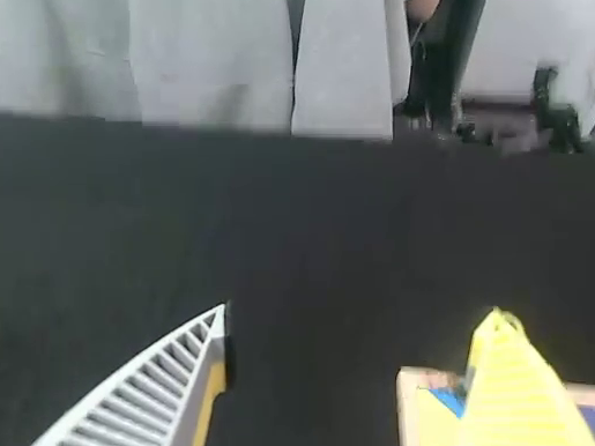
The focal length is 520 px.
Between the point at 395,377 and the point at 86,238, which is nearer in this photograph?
the point at 395,377

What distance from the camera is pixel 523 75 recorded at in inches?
61.68

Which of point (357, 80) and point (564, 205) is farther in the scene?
point (357, 80)

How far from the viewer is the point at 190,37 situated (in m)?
0.574

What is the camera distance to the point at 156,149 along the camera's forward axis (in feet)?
1.539

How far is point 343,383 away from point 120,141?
0.992ft

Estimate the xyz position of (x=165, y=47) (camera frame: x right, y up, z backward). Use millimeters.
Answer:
(-147, 196, -580)

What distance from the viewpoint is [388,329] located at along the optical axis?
0.341 metres

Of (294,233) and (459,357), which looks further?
(294,233)

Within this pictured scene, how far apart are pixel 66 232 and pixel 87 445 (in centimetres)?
34.4

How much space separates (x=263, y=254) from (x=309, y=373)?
101mm

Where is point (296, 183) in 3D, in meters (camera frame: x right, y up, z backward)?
(-0.001, 0.034, -0.443)

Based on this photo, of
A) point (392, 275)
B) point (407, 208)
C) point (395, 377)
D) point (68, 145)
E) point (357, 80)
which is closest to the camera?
point (395, 377)

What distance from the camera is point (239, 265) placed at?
37.6 centimetres

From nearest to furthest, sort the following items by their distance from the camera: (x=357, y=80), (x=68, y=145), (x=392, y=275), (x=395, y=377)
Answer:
(x=395, y=377) < (x=392, y=275) < (x=68, y=145) < (x=357, y=80)

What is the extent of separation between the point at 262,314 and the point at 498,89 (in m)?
1.471

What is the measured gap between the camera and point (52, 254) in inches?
14.77

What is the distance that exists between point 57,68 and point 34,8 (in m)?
0.067

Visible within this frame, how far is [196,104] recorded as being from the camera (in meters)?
0.615

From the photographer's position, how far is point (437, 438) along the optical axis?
0.286 meters

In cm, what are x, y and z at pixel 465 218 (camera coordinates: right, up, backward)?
(12.9, 0.3, -41.8)

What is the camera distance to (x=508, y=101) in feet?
5.339

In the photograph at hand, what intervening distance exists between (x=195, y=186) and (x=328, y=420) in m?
0.223
